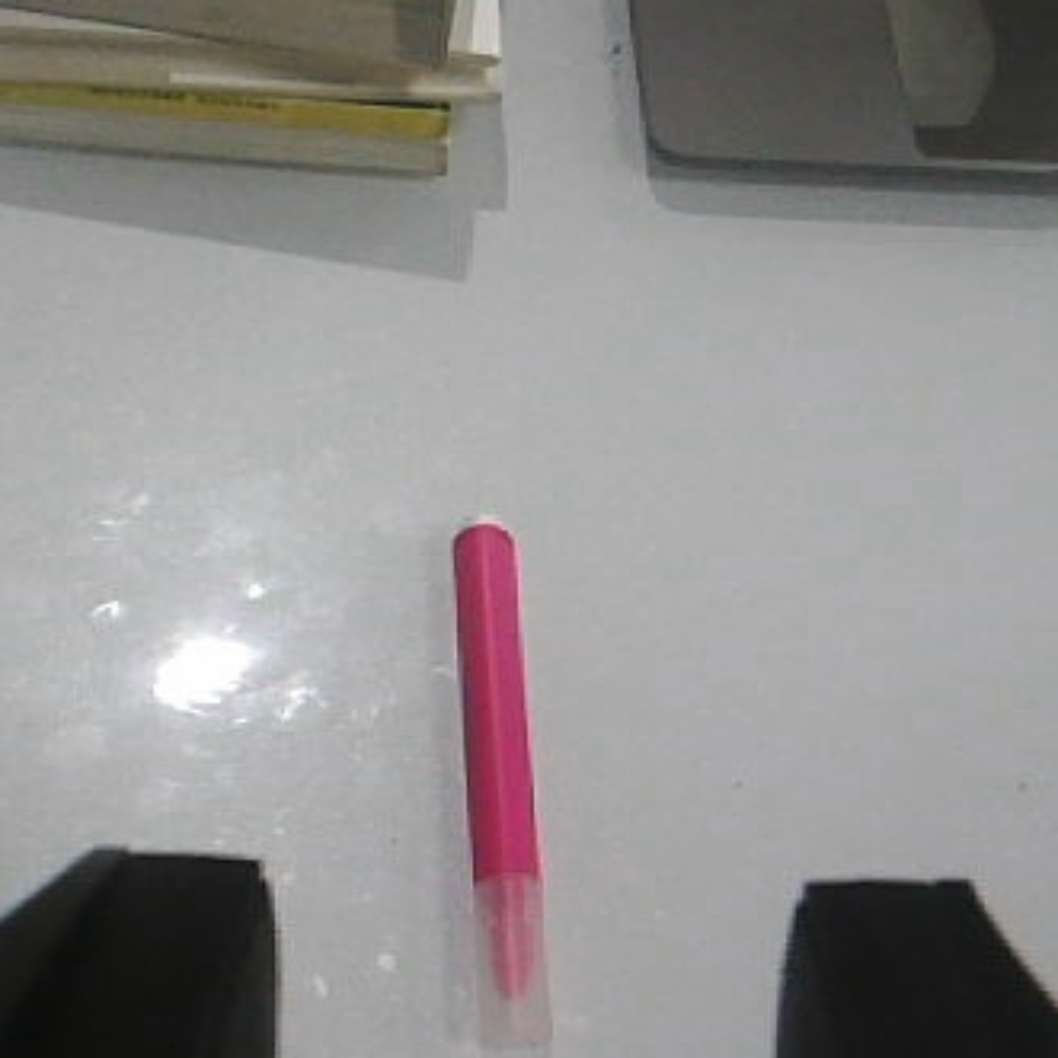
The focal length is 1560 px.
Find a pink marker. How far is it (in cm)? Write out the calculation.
Pixel: (484, 554)
Edges: (481, 522), (519, 1048)
Span in the image = √((519 − 481)² + (1048 − 522)²) = 527 px
True span ≈ 12.6 cm
Distance from the camera = focal length × true span ÷ span in the image = 1560 × 12.6 ÷ 527 = 37.3 cm
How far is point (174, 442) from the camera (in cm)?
40.9
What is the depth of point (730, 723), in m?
0.39
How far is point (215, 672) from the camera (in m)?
0.38
